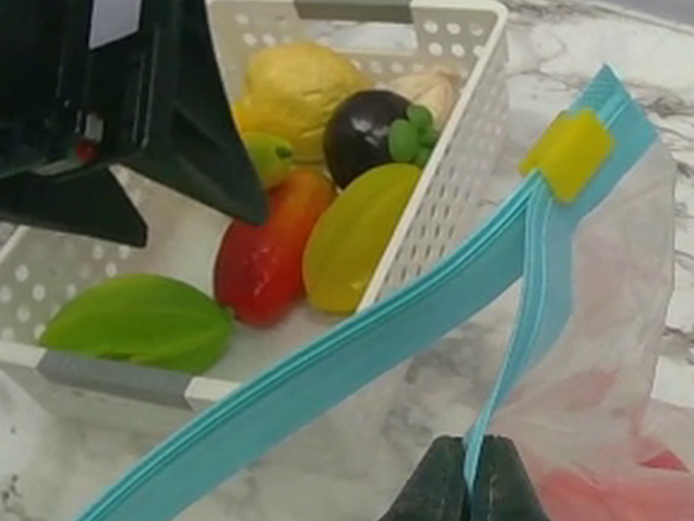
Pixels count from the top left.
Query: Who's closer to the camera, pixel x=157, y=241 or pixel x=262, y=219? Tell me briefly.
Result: Checking pixel x=157, y=241 against pixel x=262, y=219, the one with less depth is pixel x=262, y=219.
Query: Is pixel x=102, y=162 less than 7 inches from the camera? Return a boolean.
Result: False
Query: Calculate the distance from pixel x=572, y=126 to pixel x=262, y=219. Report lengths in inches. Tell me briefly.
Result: Pixel x=572, y=126 and pixel x=262, y=219 sit about 11.1 inches from each other.
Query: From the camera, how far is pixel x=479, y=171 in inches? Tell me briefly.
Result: Pixel x=479, y=171 is at a depth of 22.0 inches.
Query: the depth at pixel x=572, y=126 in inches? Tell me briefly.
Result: The depth of pixel x=572, y=126 is 6.0 inches.
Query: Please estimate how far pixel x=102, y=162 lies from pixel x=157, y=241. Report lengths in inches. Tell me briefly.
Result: The 3D distance between pixel x=102, y=162 and pixel x=157, y=241 comes to 9.4 inches.
